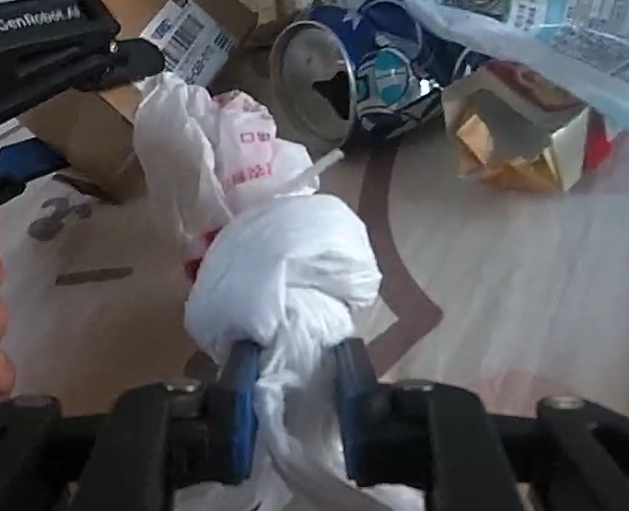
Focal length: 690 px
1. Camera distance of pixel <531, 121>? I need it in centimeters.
22.7 cm
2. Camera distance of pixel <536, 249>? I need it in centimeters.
21.2 cm
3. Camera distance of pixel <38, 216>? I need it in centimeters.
32.2 cm
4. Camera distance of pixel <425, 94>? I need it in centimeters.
26.2 cm
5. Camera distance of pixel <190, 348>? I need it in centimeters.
22.2 cm
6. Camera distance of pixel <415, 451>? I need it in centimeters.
9.5 cm
